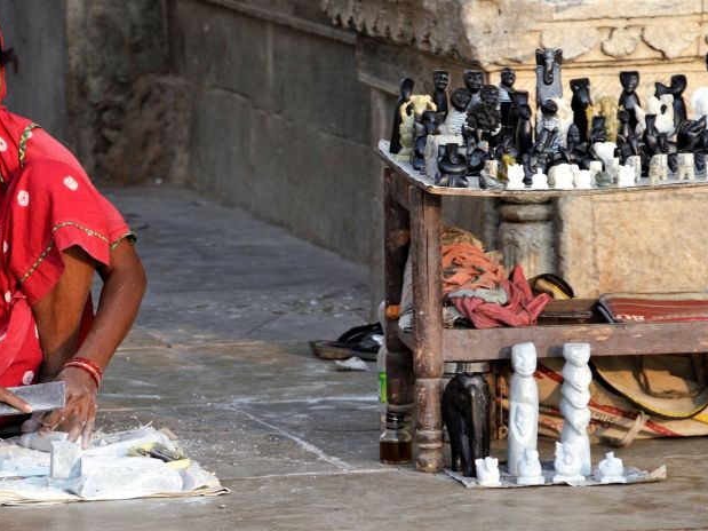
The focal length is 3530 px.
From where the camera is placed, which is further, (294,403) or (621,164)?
(294,403)

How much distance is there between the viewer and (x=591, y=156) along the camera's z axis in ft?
29.6

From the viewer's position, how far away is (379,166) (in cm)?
1330

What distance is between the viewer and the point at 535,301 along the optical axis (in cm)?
915

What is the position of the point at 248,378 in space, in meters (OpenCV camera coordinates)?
(-0.34, 0.36, 11.41)

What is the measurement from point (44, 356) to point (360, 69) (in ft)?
12.2

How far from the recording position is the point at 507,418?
943 centimetres

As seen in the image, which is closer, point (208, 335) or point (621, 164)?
point (621, 164)

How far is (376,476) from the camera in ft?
28.8

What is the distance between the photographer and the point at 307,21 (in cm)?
1623

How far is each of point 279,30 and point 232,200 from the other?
194 cm

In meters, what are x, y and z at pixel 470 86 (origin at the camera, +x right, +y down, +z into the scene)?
(0.31, -0.47, 9.24)

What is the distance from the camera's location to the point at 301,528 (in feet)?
25.8

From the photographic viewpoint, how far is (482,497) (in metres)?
8.38

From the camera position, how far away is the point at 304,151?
1689 cm

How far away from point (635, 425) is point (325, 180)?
7339 millimetres

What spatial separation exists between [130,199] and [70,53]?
0.94 m

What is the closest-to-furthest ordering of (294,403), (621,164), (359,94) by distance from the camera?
(621,164) → (294,403) → (359,94)

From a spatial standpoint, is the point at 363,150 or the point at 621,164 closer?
the point at 621,164

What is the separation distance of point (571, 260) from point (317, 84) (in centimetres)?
557

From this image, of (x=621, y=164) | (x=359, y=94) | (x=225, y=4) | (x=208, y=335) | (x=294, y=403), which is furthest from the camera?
(x=225, y=4)

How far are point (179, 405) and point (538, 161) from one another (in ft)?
7.31

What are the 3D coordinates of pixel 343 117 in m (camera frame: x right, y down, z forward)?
(-0.05, -0.67, 15.91)
